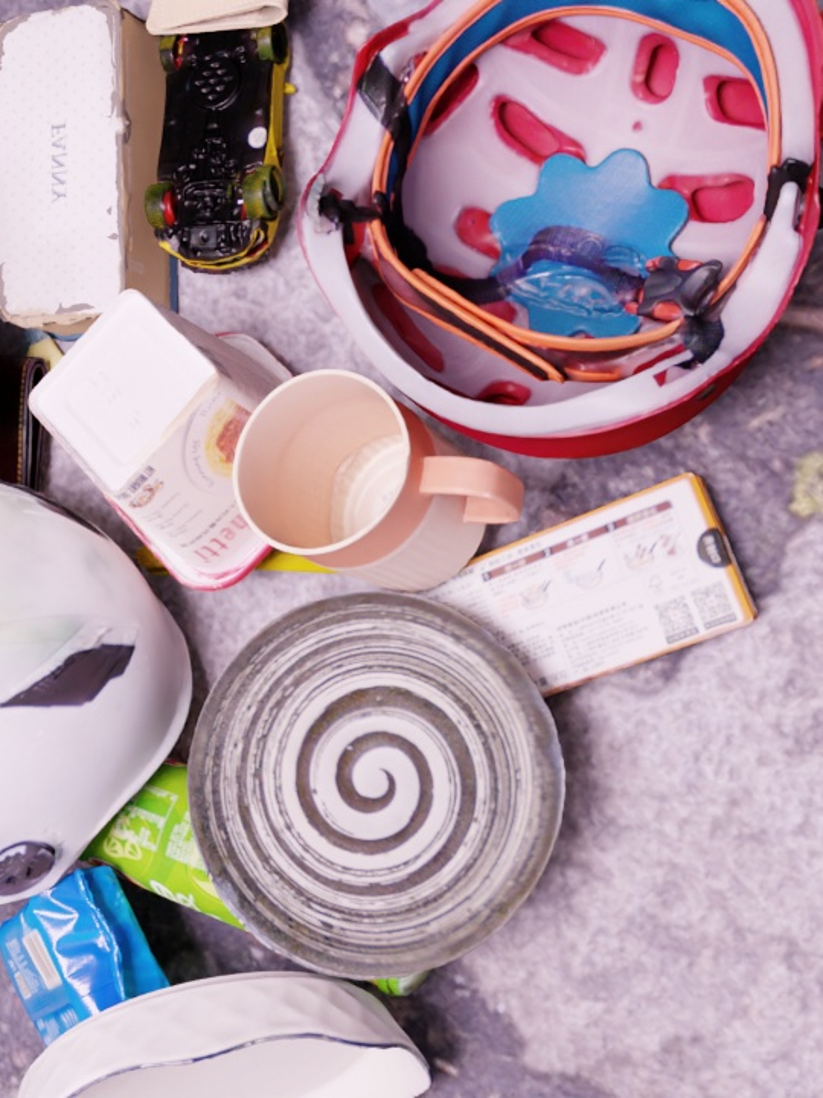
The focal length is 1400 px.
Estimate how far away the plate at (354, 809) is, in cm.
65.9
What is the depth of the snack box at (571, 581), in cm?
67.5
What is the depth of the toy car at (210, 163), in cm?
73.4
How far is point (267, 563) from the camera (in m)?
0.718
